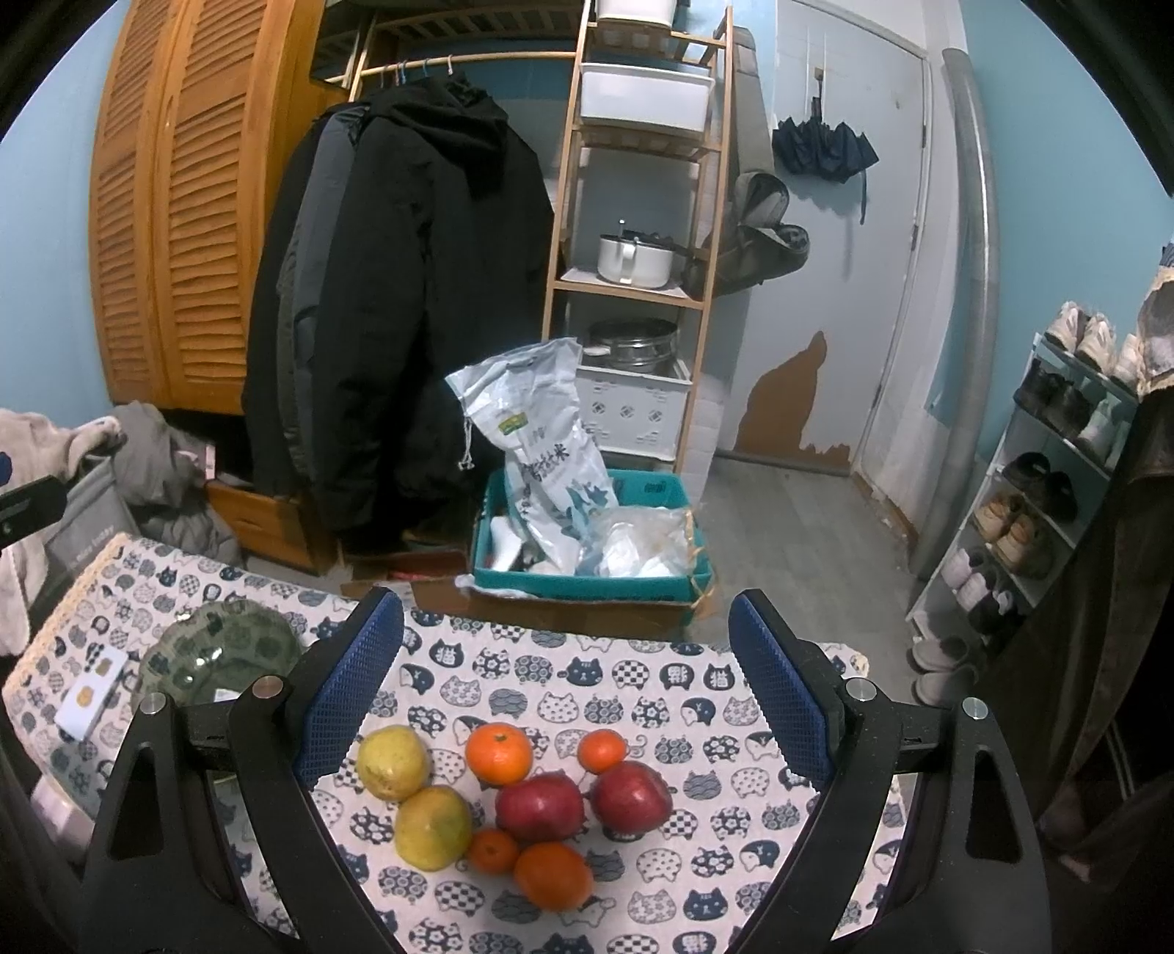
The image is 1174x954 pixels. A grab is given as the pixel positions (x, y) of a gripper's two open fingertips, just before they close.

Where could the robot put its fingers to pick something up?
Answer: [[582, 795], [669, 776]]

